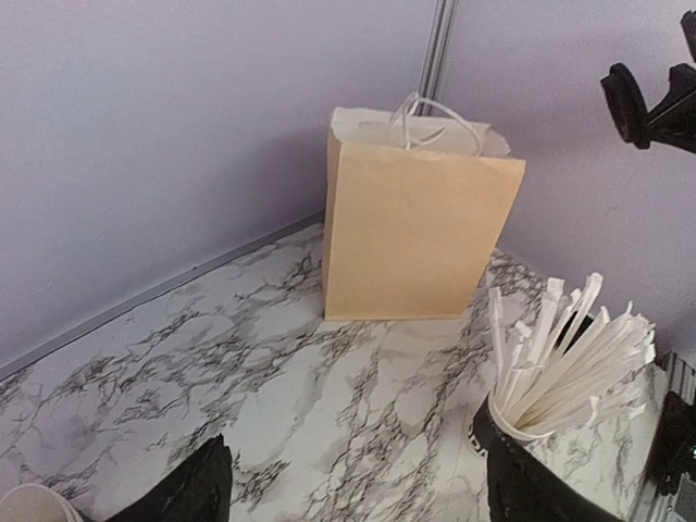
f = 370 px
<question>Work out how far the spot at (524, 17) is from the camera's viewpoint. I need it in m. Digits only.</question>
<answer>0.523</answer>
<question>What is the distance between the camera and the spot at (79, 45)? I need it in m. Digits only.</question>
<answer>0.275</answer>
<question>How do the spot at (110, 258) and the spot at (83, 493) compare, which is closer to the camera?</question>
<answer>spot at (83, 493)</answer>
<question>How long would a straight line from the spot at (79, 45) to the spot at (464, 59) be? I need it in m. Digits only.</question>
<answer>0.676</answer>
<question>Checking: how far is the spot at (50, 270) from my camera right now? I need it in m. Digits only.</question>
<answer>0.380</answer>
